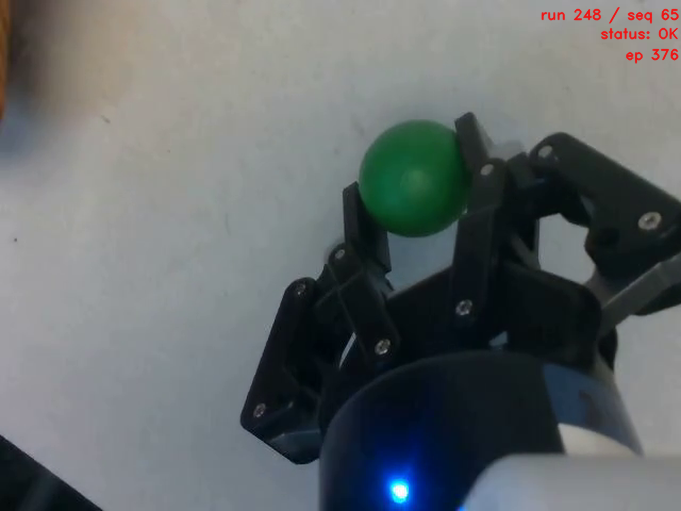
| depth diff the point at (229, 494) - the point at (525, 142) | 225 mm. |
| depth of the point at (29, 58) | 327 mm. |
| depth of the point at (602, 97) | 304 mm. |
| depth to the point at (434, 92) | 312 mm. |
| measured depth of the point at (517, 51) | 295 mm. |
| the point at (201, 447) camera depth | 510 mm. |
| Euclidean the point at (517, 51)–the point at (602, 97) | 46 mm. |
